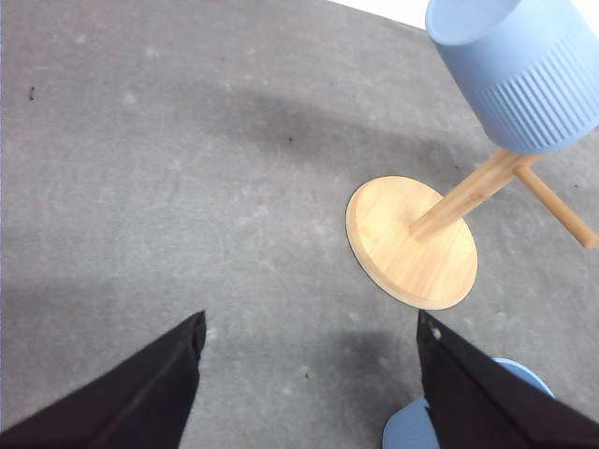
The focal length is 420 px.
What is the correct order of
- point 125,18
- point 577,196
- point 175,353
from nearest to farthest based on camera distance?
1. point 175,353
2. point 125,18
3. point 577,196

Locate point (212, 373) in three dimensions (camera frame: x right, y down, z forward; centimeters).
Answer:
(-7.1, 10.8, 30.7)

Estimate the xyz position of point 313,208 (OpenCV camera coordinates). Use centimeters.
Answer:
(0.1, -1.6, 42.2)

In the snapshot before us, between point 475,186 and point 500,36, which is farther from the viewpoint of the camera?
point 475,186

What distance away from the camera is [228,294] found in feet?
1.123

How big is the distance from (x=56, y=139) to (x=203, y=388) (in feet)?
0.772

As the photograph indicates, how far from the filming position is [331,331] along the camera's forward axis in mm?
360

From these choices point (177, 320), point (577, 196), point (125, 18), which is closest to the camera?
point (177, 320)

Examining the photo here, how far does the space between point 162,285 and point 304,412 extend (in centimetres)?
14.3

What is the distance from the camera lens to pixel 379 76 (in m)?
0.588

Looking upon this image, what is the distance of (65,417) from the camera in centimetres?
7.5

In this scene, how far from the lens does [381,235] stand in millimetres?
421

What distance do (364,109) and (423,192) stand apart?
0.135 metres

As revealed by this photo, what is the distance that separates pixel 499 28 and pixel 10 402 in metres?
0.342

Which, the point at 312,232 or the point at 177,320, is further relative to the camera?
the point at 312,232

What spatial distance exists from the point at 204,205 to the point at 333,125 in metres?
0.197

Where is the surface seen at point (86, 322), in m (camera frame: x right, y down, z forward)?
(-0.154, 0.067, 0.292)

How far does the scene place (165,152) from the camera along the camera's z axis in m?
0.388

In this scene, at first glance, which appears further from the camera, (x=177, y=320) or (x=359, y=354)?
(x=359, y=354)

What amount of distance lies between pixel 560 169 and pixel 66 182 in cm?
64.8

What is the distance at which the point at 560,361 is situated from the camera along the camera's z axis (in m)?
0.443

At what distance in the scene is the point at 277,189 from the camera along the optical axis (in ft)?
1.368

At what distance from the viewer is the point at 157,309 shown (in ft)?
1.033
